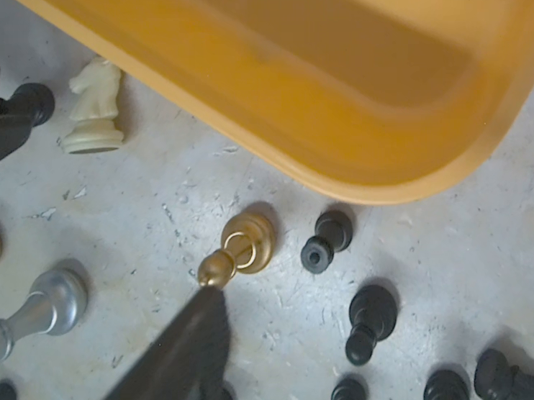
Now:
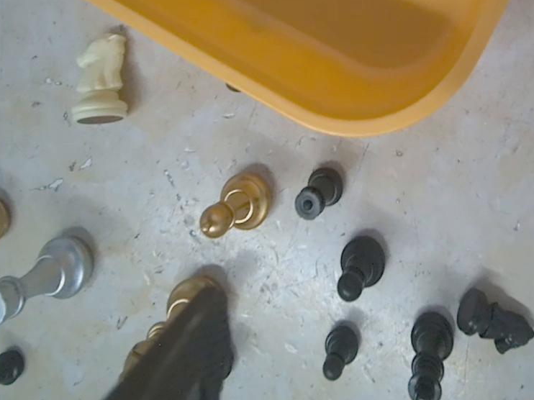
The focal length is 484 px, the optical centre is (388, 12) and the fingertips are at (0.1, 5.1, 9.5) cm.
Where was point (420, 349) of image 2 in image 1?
out of view
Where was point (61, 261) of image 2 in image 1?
[53, 297]
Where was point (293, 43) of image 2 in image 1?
[301, 76]
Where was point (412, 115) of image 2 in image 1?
[435, 183]
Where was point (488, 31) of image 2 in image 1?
[529, 82]
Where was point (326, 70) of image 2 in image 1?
[336, 110]
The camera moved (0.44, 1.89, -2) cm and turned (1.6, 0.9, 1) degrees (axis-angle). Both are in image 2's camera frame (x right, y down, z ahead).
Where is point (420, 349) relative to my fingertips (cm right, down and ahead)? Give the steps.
In image 1: out of view, so can't triangulate
Depth by eye ≈ 21.0 cm
Right of the camera ≈ 1.4 cm
Down from the camera ≈ 13.6 cm
Offset = (right, down, depth) - fingertips = (1.4, 13.6, 21.0) - (0.1, 5.1, 9.5) = (1.3, 8.5, 11.5) cm
If I closed now, would that point be between the fingertips? no
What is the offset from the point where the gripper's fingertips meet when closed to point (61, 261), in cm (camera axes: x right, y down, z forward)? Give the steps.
In image 1: (53, 297)
Lens distortion: small
With the camera's turn undone = (53, 297) rotated by (-1.6, -0.9, -1) degrees = (41, 325)
Shift in y = 325 - 261 = 64 px
Pixels from centre = 325 - 12 = 313 px
Depth = (focal length · move down - pixels from centre · move ahead) / shift = (484 · 1.89 - 313 · (-2)) / 64 = (914.76 - (-626)) / 64 = 1540.76 / 64 = 24.1 cm
Right of the camera ≈ -16.3 cm
Down from the camera ≈ 11.6 cm
Offset = (right, down, depth) - fingertips = (-16.3, 11.6, 24.1) - (0.1, 5.1, 9.5) = (-16.4, 6.5, 14.6) cm
If I closed now, would that point be between the fingertips? no
